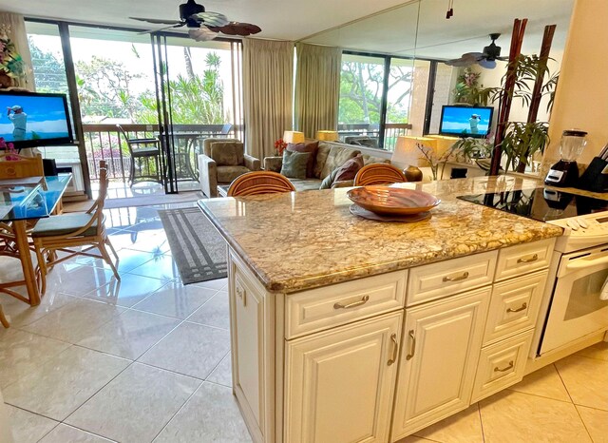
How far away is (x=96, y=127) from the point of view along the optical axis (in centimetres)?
588

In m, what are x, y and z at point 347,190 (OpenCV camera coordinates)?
(0.26, -0.18, 2.13)

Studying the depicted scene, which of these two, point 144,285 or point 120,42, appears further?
point 120,42

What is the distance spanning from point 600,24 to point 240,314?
9.18 feet

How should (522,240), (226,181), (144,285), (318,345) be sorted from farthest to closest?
(226,181)
(144,285)
(522,240)
(318,345)

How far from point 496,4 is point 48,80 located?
5705 millimetres

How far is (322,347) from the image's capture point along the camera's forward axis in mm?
1134

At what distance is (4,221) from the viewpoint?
7.03ft

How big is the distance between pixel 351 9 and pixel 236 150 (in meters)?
2.62

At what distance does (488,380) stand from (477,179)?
4.85 feet

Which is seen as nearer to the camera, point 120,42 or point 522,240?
point 522,240

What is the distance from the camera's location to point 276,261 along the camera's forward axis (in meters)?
1.12

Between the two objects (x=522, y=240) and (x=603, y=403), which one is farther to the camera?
(x=603, y=403)

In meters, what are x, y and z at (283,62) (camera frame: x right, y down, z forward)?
(-0.36, -2.77, 6.26)

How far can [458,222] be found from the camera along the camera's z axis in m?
1.56

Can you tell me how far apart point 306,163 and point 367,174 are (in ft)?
8.98

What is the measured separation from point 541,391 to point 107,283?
303 cm

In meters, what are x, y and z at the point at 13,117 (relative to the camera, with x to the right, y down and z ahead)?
(-3.48, -1.25, 4.32)

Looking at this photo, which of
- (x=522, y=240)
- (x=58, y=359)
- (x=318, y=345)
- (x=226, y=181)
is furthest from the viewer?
(x=226, y=181)

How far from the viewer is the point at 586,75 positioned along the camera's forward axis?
7.82 ft

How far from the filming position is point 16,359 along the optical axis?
2018 mm

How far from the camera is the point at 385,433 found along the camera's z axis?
4.62 ft

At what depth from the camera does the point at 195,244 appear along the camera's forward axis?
3.70 metres
